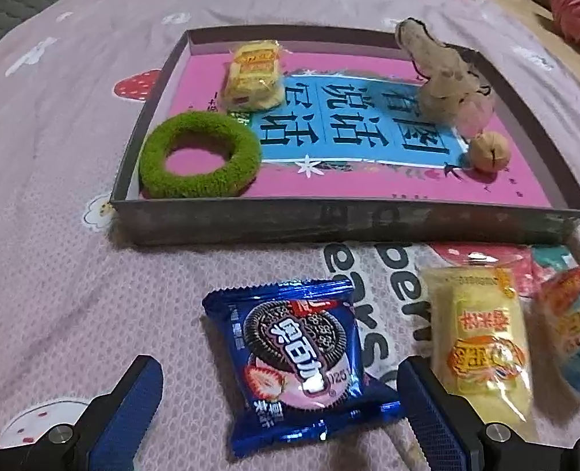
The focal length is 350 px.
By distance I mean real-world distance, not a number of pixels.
Report the point-to-point distance between pixel 42,88 and pixel 35,308.
Answer:
27.3 centimeters
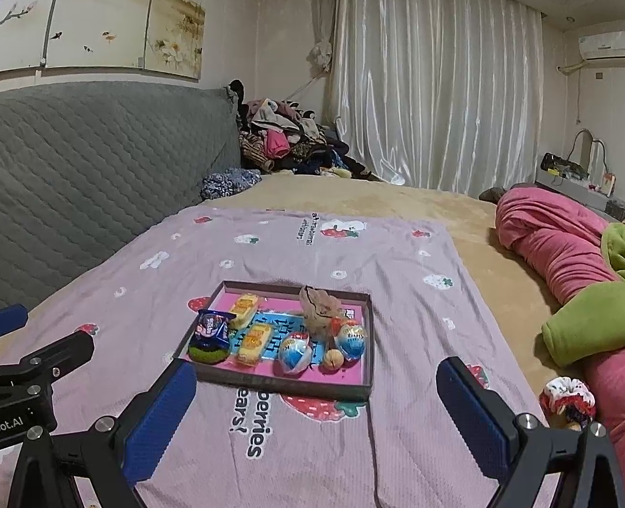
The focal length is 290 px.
Report the point-to-point distance between pixel 332,247 and pixel 253,350.
Answer:
42.1 centimeters
